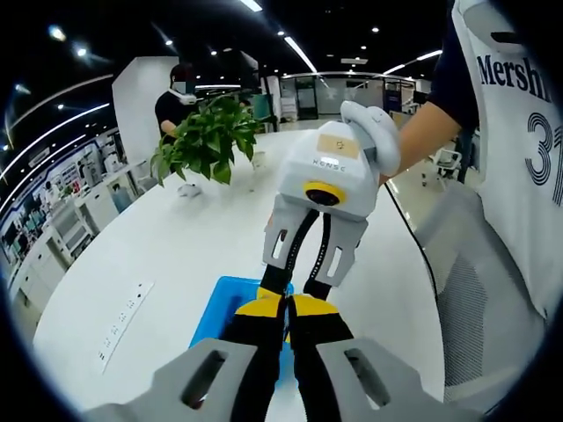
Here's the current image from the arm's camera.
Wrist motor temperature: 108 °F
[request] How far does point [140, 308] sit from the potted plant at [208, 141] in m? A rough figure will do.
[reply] roughly 0.46 metres
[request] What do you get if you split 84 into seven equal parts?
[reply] 12 in each part
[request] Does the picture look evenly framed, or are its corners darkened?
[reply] The corners are darkened.
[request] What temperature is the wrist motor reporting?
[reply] The wrist motor is reporting 108 °F.
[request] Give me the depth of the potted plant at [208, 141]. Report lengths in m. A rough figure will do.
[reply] 0.46 metres or so.
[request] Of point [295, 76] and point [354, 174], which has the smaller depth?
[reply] Should be point [354, 174].
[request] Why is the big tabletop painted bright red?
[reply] The tabletop is actually white, not red.
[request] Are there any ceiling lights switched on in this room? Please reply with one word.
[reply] Yes
